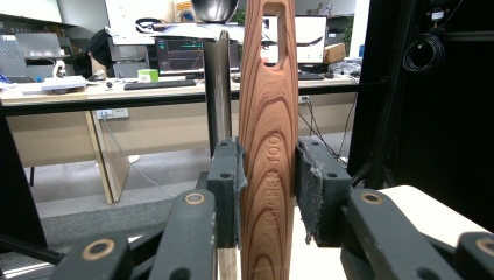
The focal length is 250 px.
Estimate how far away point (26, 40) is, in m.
3.78
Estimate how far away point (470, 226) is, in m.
0.54
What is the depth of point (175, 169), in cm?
206.7
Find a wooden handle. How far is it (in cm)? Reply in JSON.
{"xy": [268, 133], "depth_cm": 9.7}
